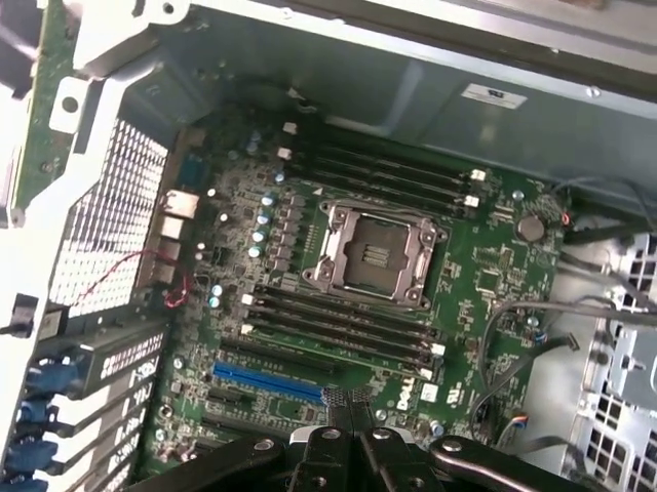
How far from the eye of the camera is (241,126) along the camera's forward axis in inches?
12.80

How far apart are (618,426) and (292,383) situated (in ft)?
0.822

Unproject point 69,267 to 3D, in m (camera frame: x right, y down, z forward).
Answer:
(-0.133, 0.008, 0.206)

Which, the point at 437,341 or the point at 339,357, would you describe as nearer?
the point at 339,357

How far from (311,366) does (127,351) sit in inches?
5.14

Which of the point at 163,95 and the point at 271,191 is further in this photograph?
the point at 271,191

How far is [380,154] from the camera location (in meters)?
0.323

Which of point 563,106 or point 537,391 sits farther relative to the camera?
point 537,391

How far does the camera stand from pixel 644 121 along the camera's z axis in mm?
191

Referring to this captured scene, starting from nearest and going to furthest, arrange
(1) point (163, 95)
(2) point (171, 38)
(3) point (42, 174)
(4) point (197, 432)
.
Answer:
(2) point (171, 38) → (1) point (163, 95) → (3) point (42, 174) → (4) point (197, 432)

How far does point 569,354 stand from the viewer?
0.337 metres

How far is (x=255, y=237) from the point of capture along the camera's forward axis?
31.5 cm

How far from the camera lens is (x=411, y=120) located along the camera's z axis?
276 millimetres

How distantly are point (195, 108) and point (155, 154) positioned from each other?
0.042 metres

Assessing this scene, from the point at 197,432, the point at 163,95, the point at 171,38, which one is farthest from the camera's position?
the point at 197,432

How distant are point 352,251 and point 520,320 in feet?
0.474

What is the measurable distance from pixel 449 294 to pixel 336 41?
0.700 ft

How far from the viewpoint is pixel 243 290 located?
0.321 meters

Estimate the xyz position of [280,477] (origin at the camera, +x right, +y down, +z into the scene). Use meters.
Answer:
(-0.011, 0.054, 0.096)

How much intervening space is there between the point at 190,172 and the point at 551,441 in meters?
0.359

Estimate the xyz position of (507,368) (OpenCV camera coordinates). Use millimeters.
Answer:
(143, 94, 318)

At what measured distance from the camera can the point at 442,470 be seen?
0.314 ft

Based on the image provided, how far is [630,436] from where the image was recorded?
0.292 meters
